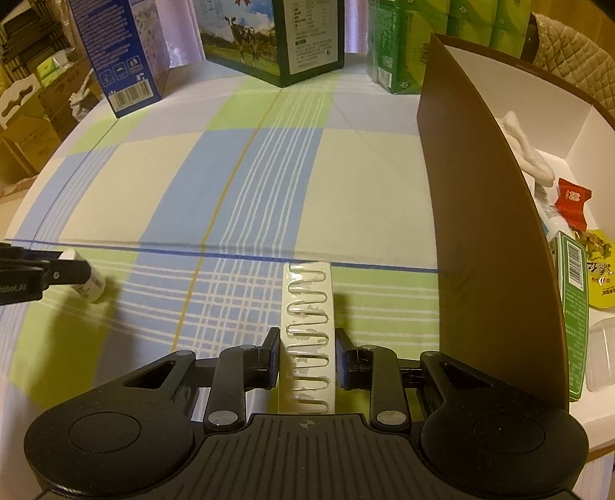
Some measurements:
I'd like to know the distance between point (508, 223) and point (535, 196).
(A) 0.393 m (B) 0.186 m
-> (B)
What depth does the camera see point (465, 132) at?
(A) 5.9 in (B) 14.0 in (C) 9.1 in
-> (A)
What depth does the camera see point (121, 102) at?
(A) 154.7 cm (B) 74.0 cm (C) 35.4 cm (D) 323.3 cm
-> (C)
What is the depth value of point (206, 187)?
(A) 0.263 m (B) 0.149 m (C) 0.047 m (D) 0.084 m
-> (A)
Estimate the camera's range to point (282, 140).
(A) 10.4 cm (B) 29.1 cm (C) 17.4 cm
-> (B)
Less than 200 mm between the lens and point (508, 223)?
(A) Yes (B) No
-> (A)
